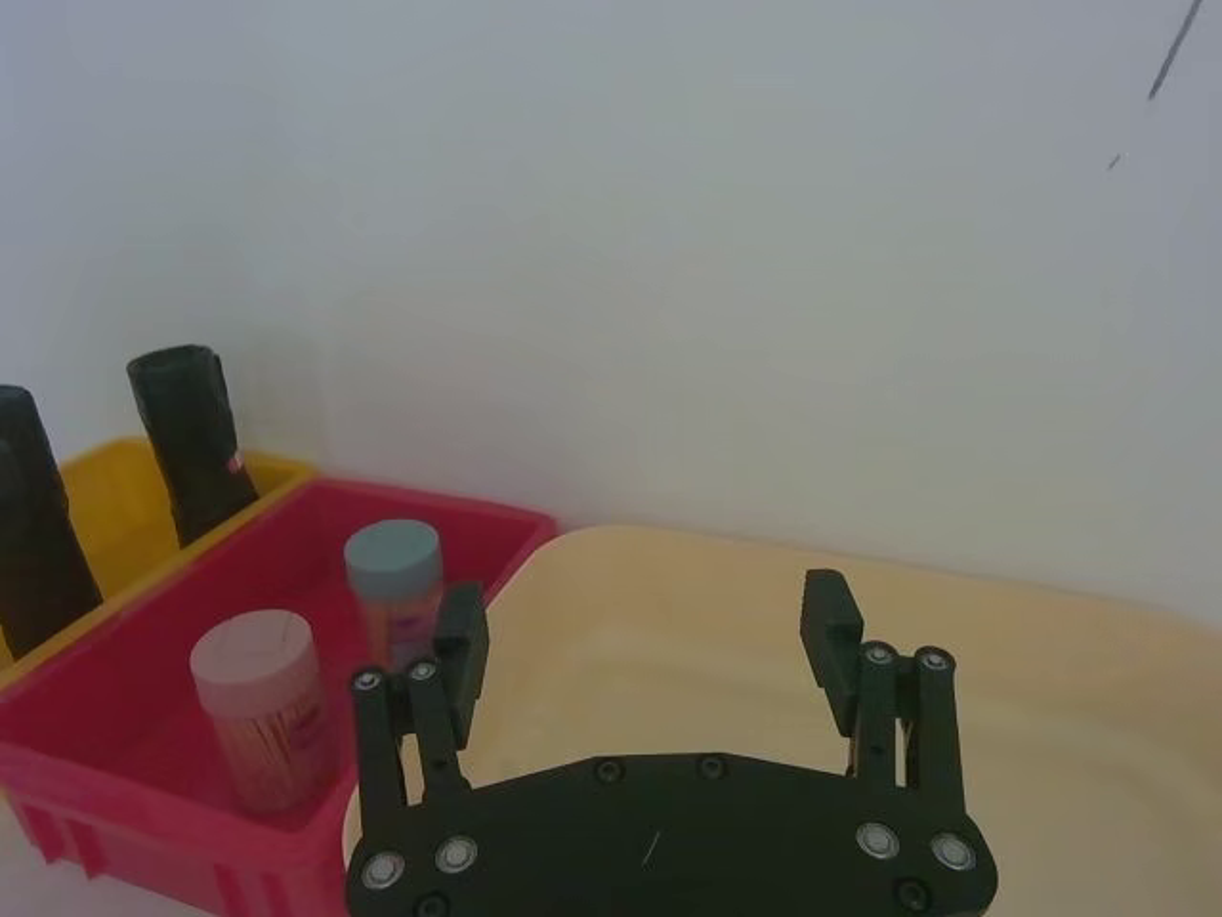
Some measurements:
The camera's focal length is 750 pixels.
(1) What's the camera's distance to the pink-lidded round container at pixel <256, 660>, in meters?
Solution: about 0.315 m
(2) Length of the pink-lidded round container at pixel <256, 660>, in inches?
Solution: about 3.6 in
